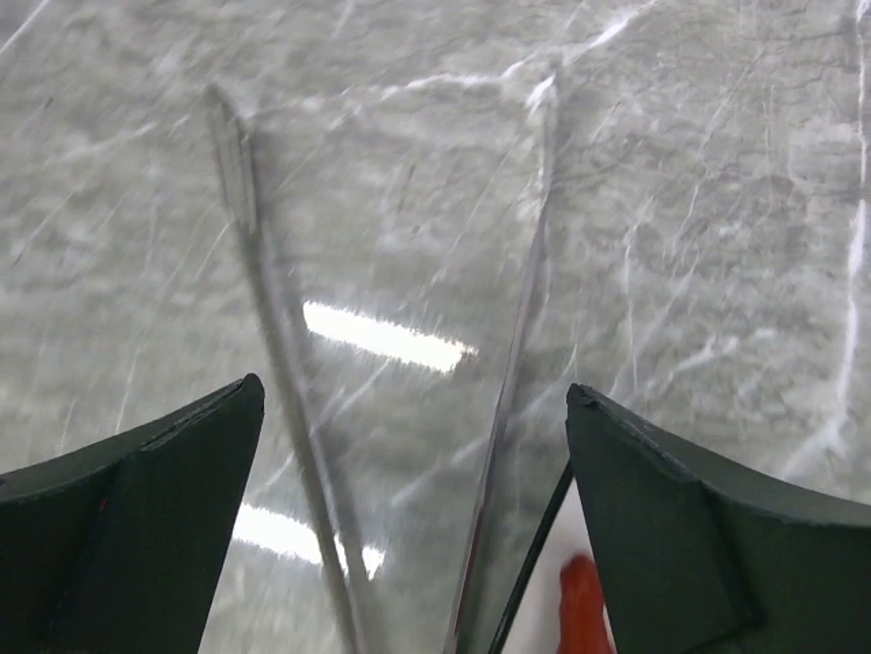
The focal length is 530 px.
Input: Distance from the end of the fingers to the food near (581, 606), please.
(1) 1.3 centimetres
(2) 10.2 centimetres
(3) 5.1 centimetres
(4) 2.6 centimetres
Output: 2
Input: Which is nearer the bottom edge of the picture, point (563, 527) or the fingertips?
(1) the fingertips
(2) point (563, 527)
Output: 2
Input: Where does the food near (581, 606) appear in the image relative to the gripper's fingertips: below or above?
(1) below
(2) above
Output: 1
